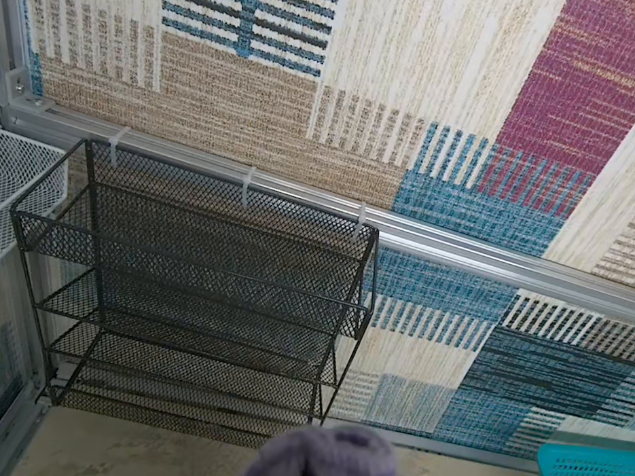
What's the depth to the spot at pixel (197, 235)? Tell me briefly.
The spot at pixel (197, 235) lies at roughly 57.0 centimetres from the camera.
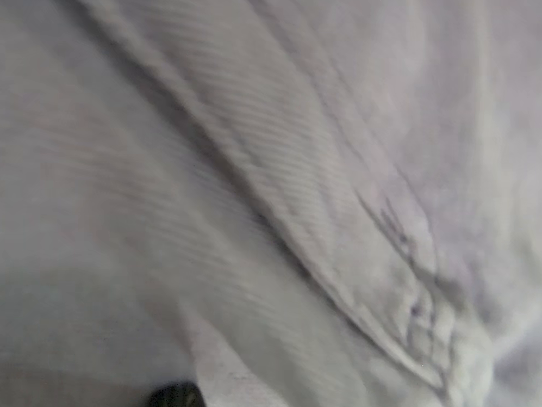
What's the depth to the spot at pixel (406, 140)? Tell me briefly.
The spot at pixel (406, 140) lies at roughly 10.1 centimetres from the camera.
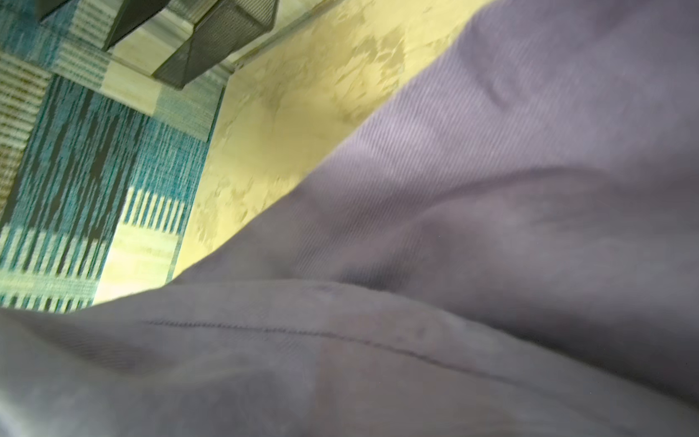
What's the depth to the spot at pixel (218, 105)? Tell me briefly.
The spot at pixel (218, 105) lies at roughly 67.4 centimetres from the camera.
